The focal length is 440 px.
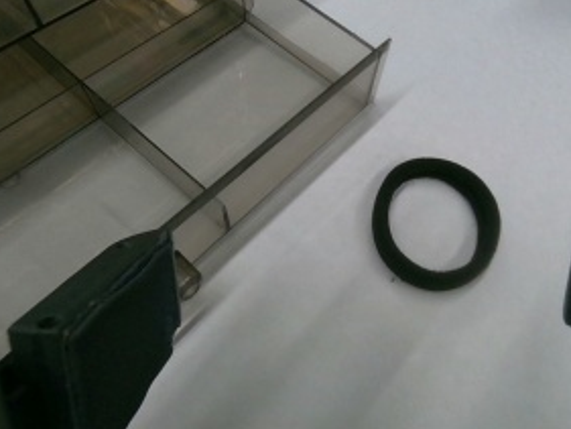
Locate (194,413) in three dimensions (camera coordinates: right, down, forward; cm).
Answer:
(-2.5, 5.4, 12.1)

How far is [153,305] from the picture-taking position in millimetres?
77

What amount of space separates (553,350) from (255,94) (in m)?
0.137

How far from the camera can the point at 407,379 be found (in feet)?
0.407

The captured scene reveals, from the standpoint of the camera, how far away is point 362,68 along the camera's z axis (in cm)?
14.4

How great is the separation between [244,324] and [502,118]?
0.417 ft

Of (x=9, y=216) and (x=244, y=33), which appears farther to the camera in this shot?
(x=244, y=33)

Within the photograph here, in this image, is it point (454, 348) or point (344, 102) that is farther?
point (344, 102)

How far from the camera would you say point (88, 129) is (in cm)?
16.5

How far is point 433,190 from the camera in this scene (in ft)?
0.504

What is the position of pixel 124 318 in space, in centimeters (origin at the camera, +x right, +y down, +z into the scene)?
(-2.4, 1.6, 6.9)

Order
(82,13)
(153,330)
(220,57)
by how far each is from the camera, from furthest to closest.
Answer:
(220,57), (82,13), (153,330)

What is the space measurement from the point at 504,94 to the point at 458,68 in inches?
0.88

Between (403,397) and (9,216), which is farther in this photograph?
(9,216)

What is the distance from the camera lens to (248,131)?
6.52 inches

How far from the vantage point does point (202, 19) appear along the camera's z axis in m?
0.175

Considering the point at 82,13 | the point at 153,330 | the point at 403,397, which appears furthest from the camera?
the point at 82,13

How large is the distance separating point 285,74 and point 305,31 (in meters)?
0.018

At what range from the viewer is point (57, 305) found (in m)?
0.063

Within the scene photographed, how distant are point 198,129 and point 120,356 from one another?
11.1cm

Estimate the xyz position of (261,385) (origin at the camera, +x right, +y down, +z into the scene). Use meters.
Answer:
(-0.007, 0.048, 0.124)

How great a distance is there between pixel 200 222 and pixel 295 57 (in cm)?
9.1

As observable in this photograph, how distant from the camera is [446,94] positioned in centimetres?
17.5
